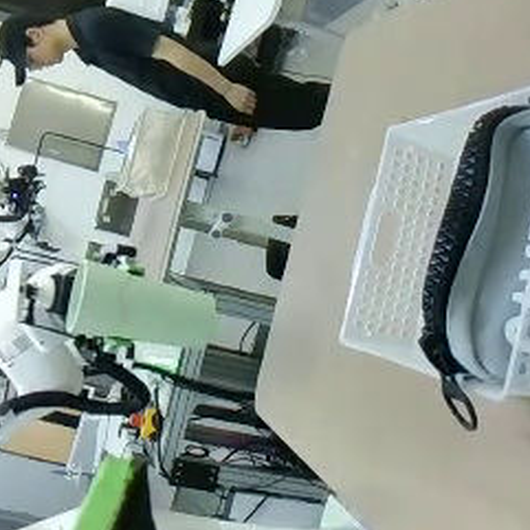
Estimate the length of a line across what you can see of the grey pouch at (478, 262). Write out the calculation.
Physical size ≈ 21.3 cm
Edges: (449, 410), (510, 106)
Apparent size = √((510 - 449)² + (410 - 106)²) = 310 px
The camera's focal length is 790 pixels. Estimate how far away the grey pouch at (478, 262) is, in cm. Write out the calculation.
Depth = focal length × physical size / apparent size = 790 × 21.3 / 310 = 54.3 cm
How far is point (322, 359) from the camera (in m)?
0.968
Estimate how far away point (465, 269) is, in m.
0.520
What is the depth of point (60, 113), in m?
4.991
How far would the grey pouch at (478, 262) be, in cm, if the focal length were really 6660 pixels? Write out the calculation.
Depth = focal length × physical size / apparent size = 6660 × 21.3 / 310 = 457.6 cm
